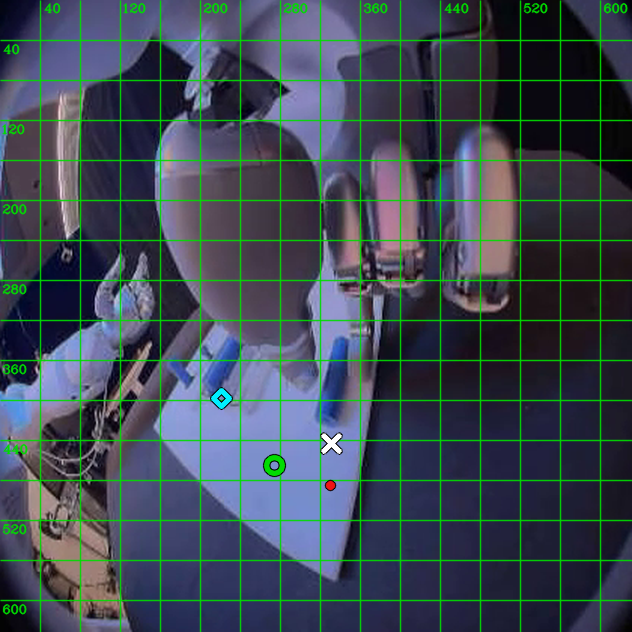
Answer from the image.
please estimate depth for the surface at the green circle 4.9 in or so.
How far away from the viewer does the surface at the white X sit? Close to 4.5 in.
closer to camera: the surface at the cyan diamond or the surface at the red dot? The nearer one is the surface at the red dot.
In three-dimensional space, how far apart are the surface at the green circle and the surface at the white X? They're about 1.7 in apart.
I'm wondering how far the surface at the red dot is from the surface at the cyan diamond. ~5.1 in
